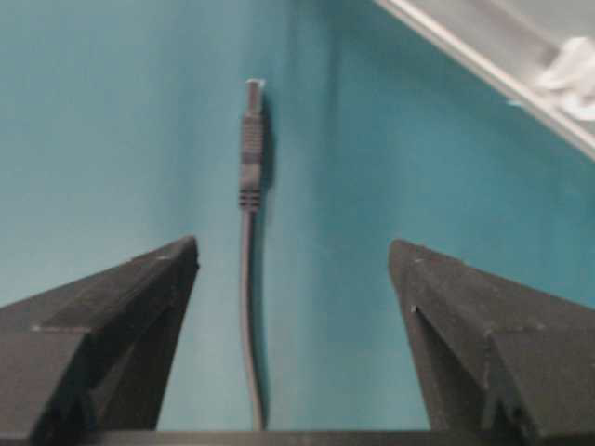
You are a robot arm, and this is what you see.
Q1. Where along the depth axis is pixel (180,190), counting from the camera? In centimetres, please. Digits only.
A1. 23.4

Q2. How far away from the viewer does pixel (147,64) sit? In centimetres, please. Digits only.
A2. 22.2

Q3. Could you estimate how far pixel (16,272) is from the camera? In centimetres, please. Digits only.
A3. 24.5

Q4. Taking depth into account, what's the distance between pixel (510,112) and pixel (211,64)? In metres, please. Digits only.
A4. 0.113

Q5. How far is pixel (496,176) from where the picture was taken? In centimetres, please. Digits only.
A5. 23.3

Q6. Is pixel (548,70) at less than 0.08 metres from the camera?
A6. no

